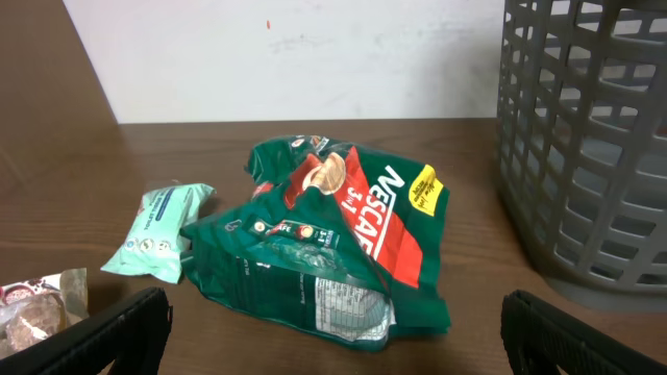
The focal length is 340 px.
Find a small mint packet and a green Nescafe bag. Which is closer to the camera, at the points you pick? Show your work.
Small mint packet: at (158, 228), depth ≈ 33.5 cm
Green Nescafe bag: at (323, 245), depth ≈ 23.8 cm
Comparison: 23.8 < 33.5
Answer: green Nescafe bag
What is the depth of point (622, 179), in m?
0.194
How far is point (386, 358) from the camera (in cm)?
24.9
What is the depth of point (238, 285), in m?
0.264
